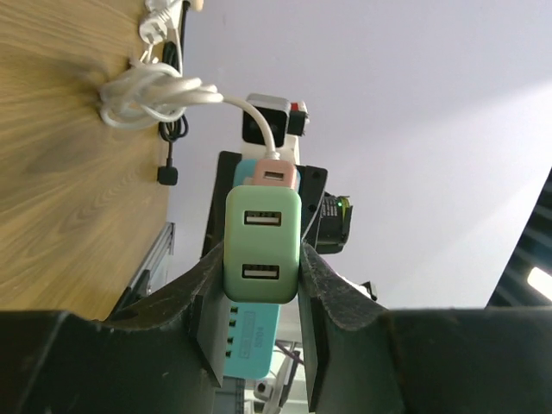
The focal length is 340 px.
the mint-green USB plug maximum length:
1.5 inches
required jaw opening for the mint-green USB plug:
1.0 inches
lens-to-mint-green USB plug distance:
4.4 inches
